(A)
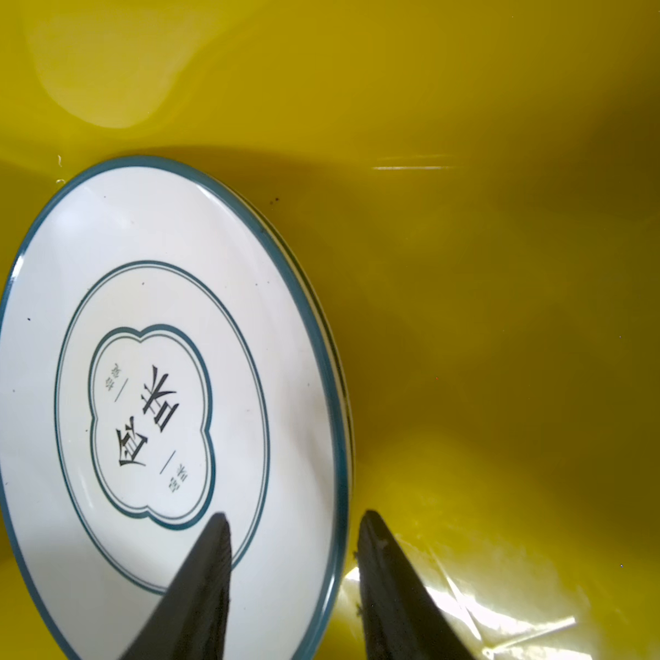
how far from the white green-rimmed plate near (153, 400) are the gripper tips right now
About 3.4 inches.
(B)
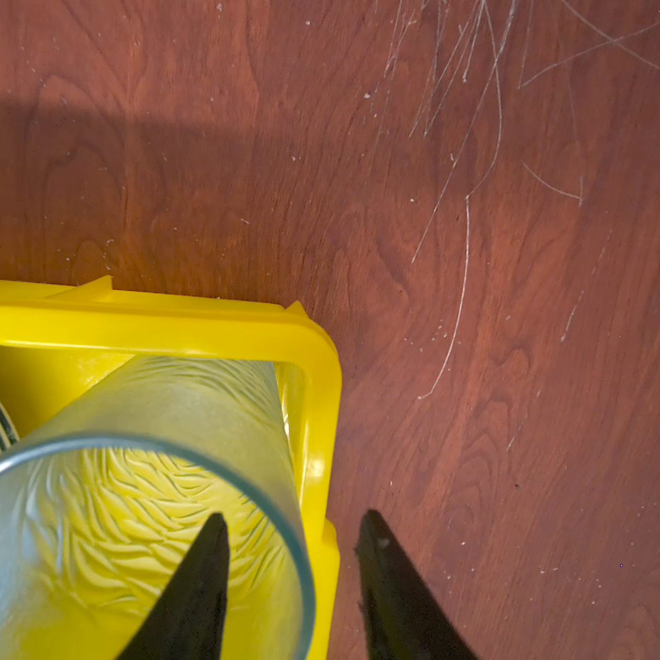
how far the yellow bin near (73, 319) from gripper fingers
About 3.4 inches.
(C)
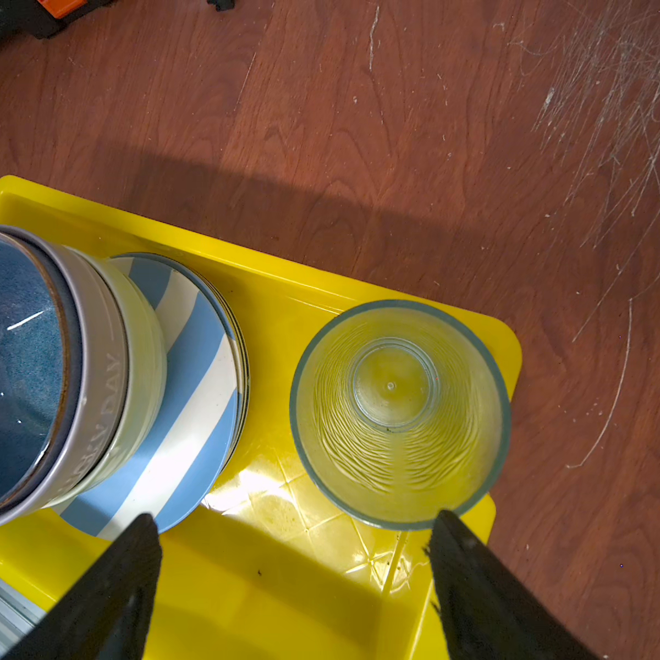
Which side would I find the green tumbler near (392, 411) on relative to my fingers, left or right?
Right.
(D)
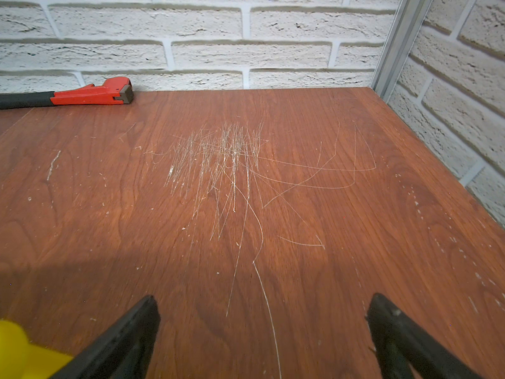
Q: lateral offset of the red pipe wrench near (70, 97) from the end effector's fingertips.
Left by 11.8 inches.
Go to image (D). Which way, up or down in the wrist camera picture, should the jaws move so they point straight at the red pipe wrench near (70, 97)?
Up.
